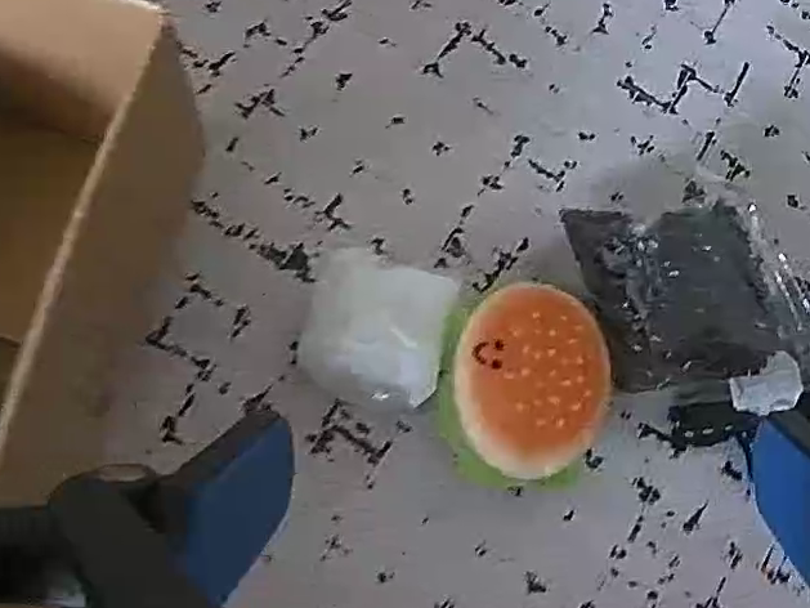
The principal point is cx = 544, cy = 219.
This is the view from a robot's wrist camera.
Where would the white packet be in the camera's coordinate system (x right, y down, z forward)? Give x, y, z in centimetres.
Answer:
(-4.2, 3.5, 26.0)
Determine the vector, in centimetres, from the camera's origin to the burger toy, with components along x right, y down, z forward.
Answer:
(0.2, 5.6, 26.2)
